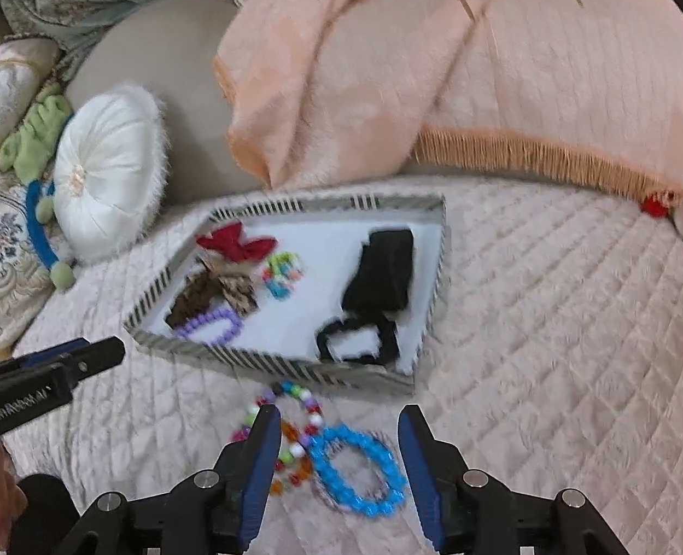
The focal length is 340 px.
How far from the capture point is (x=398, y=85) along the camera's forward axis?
1.268ft

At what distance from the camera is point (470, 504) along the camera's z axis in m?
0.061

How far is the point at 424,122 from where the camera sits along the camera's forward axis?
0.408 m

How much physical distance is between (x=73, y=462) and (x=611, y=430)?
50.9cm

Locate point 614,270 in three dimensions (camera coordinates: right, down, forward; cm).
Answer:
(28.5, -2.0, 26.9)

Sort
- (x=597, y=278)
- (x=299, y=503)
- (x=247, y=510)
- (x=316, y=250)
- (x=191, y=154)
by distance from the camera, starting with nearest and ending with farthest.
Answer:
1. (x=247, y=510)
2. (x=299, y=503)
3. (x=597, y=278)
4. (x=316, y=250)
5. (x=191, y=154)

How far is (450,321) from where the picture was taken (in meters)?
0.275

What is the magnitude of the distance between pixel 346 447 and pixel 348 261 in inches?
7.89

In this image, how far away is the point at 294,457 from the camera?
207mm

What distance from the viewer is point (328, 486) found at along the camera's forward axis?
179mm

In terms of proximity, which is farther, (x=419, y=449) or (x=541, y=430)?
(x=541, y=430)

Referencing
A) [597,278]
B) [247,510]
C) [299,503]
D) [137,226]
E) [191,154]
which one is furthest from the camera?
[191,154]

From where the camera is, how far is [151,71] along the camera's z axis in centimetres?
51.7

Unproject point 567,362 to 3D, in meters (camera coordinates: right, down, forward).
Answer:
(0.179, 0.059, 0.216)

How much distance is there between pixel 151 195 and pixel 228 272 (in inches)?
12.56

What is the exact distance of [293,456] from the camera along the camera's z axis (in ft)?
0.664

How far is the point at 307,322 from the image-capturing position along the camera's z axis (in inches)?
12.22

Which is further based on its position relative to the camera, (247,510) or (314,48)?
(314,48)

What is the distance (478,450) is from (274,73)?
1.703ft

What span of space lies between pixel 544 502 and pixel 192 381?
306mm

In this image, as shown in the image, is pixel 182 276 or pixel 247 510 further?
pixel 182 276

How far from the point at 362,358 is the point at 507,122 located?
357 mm

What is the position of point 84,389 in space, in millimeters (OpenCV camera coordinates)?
(-325, 127, 317)
